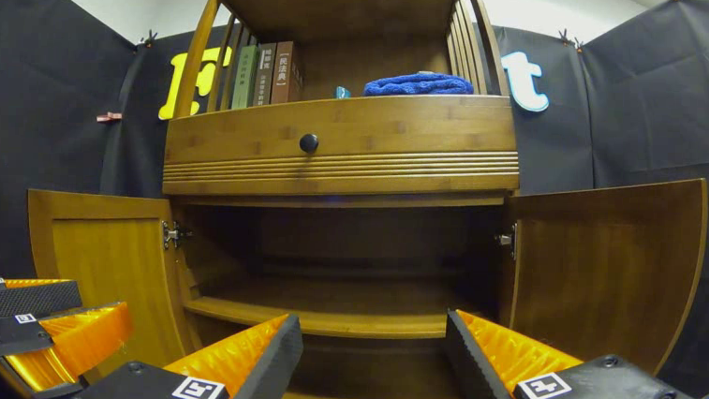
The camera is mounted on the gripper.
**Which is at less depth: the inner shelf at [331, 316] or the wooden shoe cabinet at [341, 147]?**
wooden shoe cabinet

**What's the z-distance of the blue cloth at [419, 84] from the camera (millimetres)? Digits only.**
472

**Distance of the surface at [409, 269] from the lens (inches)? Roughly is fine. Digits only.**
29

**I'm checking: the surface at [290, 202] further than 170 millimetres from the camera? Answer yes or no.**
yes

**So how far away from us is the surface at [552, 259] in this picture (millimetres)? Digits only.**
268

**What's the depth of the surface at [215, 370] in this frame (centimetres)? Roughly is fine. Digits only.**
9

